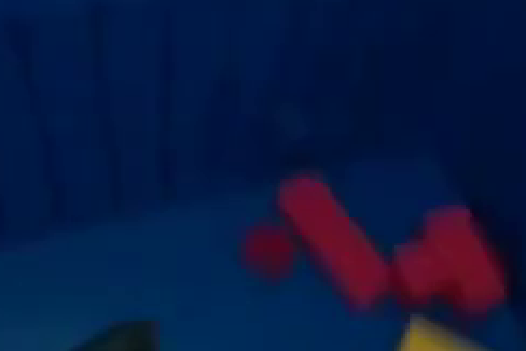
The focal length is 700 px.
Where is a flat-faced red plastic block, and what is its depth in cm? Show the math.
Location: (335, 240)
Edge pixels: (290, 181), (381, 298)
Apparent size = √((381 − 290)² + (298 − 181)²) = 148 px
Real size ≈ 9.7 cm
Distance = focal length × real size ÷ apparent size = 700 × 9.7 ÷ 148 = 45.9 cm
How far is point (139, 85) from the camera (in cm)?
34.2
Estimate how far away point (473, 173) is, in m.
0.45
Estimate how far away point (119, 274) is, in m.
0.43
